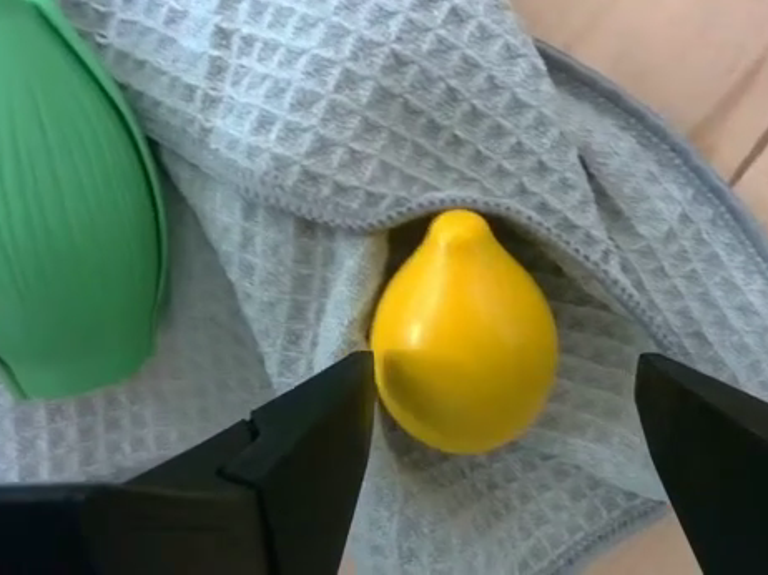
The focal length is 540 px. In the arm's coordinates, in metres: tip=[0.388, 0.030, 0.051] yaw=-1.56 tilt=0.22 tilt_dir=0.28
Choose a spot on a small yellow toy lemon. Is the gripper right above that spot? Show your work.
Small yellow toy lemon: at (464, 336)
Where the gripper would land: (507, 360)
Offset right in the image ≈ -0.009 m
Offset up in the image ≈ 0.006 m
Image right, in the arm's axes = (cos(yaw), sin(yaw)) = (cos(-1.56), sin(-1.56)) = (0.011, -1.000)
Image up, in the arm's axes = (-sin(yaw), cos(yaw)) = (1.000, 0.011)
Move = offset right × image right + offset up × image up = -0.009 × (0.011, -1.000) + 0.006 × (1.000, 0.011) = (0.006, 0.009) m
Target = tip + move = (0.388, 0.030) + (0.006, 0.009) = (0.394, 0.039) m
Length of the move = √(0.006² + 0.009²) = 0.011 m
Lined up (within 0.02 m)? 0.011 < 0.02, so yes
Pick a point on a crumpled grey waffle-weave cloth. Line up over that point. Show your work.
Crumpled grey waffle-weave cloth: at (321, 127)
Where the gripper would land: (507, 360)
Offset right in the image ≈ -0.040 m
Offset up in the image ≈ 0.051 m
Image right, in the arm's axes = (cos(yaw), sin(yaw)) = (cos(-1.56), sin(-1.56)) = (0.011, -1.000)
Image up, in the arm's axes = (-sin(yaw), cos(yaw)) = (1.000, 0.011)
Move = offset right × image right + offset up × image up = -0.040 × (0.011, -1.000) + 0.051 × (1.000, 0.011) = (0.051, 0.041) m
Target = tip + move = (0.388, 0.030) + (0.051, 0.041) = (0.439, 0.071) m
Length of the move = √(0.051² + 0.041²) = 0.065 m
Lined up before the move (within 0.02 m)? 0.065 ≥ 0.02, so no
